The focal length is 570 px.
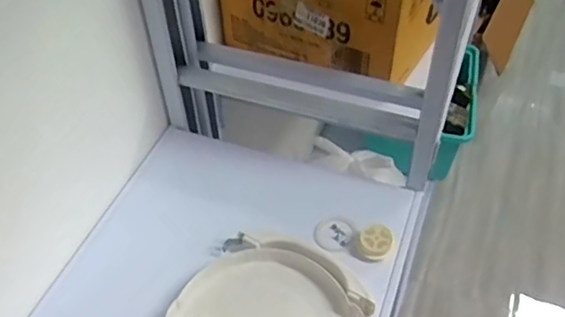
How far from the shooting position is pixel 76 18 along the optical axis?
72.2 centimetres

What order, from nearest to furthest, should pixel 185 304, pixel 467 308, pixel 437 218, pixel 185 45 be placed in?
pixel 185 304 → pixel 185 45 → pixel 467 308 → pixel 437 218

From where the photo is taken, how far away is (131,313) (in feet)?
2.608

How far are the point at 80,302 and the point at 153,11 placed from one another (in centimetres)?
40.3

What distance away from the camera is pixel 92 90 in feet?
2.531

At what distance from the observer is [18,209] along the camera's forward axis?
74.2 cm

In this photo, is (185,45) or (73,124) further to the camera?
(185,45)

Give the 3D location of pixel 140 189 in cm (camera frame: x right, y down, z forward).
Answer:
(-20.6, 4.5, 83.1)

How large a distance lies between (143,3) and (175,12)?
0.052m

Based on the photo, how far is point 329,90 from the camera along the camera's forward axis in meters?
0.818

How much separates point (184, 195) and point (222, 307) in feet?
0.737

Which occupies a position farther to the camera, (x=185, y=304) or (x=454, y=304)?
(x=454, y=304)

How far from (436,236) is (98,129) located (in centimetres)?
145.5

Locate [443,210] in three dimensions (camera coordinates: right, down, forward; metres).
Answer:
(0.565, 0.183, 2.011)

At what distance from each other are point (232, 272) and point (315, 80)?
1.009 ft

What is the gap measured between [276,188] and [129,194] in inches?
8.57

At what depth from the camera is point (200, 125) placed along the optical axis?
0.956 metres

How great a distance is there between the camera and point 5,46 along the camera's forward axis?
705 mm

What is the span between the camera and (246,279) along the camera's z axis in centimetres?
71.2

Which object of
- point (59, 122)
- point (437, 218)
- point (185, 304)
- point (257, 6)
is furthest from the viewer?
point (437, 218)

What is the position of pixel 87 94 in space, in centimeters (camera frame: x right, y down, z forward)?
(-26.2, -8.6, 77.1)

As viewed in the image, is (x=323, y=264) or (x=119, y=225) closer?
(x=323, y=264)

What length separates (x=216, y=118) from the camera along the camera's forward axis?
1015mm
